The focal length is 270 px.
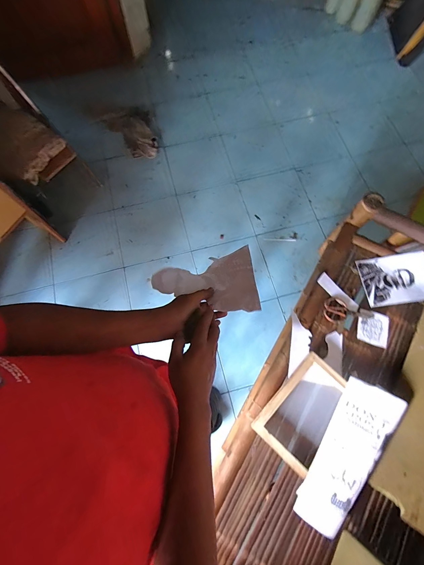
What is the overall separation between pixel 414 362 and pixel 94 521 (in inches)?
44.84

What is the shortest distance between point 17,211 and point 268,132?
1609 millimetres

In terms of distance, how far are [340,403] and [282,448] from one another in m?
0.264

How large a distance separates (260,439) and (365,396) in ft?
1.331

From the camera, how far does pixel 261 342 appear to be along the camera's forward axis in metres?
1.425

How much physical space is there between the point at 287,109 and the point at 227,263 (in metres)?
1.888

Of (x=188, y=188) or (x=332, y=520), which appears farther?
(x=188, y=188)

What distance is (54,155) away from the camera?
1.244 metres

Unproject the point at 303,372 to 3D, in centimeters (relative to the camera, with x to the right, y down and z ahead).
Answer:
(34.1, 33.5, 99.2)

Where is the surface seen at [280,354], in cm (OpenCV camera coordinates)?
(27.6, 29.2, 107.5)

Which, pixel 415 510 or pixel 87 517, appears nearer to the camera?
pixel 87 517

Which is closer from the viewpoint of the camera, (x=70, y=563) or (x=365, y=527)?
(x=70, y=563)

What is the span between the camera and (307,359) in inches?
40.02

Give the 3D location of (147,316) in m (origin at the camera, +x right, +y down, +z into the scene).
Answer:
(-0.108, 0.057, 0.443)

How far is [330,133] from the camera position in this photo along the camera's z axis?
1860mm

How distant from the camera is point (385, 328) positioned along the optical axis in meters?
1.090

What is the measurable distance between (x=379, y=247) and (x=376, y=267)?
148 mm

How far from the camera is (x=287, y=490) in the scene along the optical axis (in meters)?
0.911

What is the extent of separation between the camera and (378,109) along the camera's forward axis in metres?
1.957

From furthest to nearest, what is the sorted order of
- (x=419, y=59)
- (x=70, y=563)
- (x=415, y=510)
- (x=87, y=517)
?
(x=419, y=59) → (x=415, y=510) → (x=87, y=517) → (x=70, y=563)

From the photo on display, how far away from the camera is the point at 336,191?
1.694 m

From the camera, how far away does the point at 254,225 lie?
161.0 centimetres

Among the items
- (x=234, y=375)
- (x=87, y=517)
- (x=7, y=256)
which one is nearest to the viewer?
(x=87, y=517)
